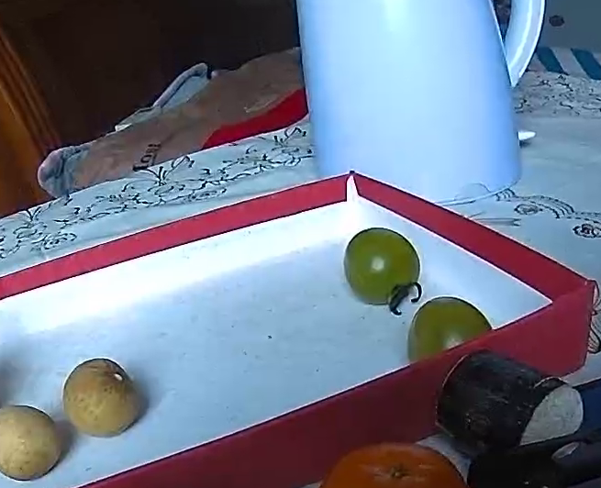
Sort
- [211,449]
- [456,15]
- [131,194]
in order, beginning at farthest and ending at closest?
[131,194], [456,15], [211,449]

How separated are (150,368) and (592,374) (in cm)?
18.7

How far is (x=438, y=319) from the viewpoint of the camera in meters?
0.237

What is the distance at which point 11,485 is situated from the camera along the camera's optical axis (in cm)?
22.4

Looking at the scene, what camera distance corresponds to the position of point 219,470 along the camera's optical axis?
0.187m

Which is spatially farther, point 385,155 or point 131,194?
point 131,194

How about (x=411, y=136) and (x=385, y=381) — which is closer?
(x=385, y=381)

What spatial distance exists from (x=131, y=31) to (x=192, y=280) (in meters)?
1.346

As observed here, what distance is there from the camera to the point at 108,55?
4.734 ft

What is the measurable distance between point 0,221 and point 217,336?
1.197ft

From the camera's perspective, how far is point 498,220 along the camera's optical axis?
0.401 metres

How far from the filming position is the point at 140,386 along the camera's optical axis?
0.911 ft

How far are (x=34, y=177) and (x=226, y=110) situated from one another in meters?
0.412

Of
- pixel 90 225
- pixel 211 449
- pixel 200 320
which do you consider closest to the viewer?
pixel 211 449

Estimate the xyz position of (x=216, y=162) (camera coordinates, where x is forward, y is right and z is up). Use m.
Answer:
(0.641, -0.077, 0.076)

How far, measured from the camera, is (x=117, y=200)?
0.567 metres

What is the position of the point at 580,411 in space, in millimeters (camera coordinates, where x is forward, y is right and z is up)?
(189, 85, -45)

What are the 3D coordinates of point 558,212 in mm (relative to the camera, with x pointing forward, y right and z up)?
(403, 159, 24)

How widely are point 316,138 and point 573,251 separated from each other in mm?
212

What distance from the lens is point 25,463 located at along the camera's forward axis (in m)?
0.217

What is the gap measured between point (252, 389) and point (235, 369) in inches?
0.72

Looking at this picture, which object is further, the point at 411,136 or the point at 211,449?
the point at 411,136

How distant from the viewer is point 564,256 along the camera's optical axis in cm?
34.3
